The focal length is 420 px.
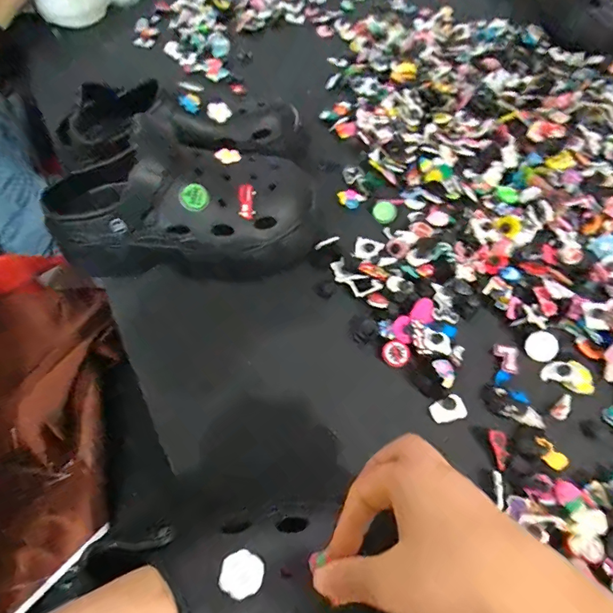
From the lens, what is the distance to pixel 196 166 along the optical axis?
0.411 meters

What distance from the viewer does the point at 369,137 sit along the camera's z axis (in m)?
0.538

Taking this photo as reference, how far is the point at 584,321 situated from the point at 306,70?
1.935ft

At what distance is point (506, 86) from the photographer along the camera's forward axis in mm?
560

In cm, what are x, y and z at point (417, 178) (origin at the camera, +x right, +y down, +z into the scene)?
(13.4, -15.5, 51.2)

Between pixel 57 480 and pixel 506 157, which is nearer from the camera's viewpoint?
pixel 506 157

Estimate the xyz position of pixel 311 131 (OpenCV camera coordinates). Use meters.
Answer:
(0.005, -0.208, 0.507)

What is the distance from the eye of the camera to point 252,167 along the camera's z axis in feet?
1.391

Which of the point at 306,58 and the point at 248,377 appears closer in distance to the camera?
the point at 248,377

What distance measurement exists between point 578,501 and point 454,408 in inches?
4.27

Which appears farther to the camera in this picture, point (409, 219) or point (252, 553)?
point (409, 219)

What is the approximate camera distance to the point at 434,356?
39.1 centimetres

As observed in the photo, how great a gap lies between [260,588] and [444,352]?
0.248 meters

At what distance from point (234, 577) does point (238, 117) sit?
43.2 centimetres

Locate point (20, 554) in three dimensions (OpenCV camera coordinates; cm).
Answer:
(-41.2, 35.7, 61.2)

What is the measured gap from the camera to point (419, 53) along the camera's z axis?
0.598 meters

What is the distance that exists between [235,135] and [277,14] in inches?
14.77

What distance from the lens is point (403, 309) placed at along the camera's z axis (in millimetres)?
417

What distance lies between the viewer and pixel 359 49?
65.5 cm

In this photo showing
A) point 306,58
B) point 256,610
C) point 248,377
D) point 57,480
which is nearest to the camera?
point 256,610

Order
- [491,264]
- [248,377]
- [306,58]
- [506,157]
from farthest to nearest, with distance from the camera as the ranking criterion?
[306,58]
[506,157]
[491,264]
[248,377]

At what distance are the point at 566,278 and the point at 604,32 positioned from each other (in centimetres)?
46.9

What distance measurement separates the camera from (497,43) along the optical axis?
1.987 ft
